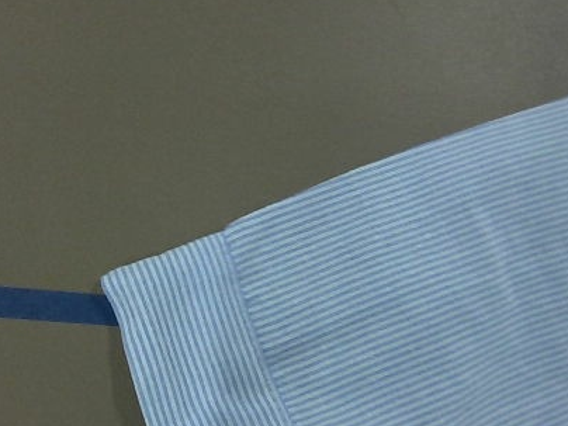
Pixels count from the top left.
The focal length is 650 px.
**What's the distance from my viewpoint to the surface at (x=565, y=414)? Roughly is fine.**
~212 millimetres

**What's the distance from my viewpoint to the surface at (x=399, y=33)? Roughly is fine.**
~229 millimetres

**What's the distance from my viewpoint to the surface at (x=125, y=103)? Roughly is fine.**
~195 millimetres

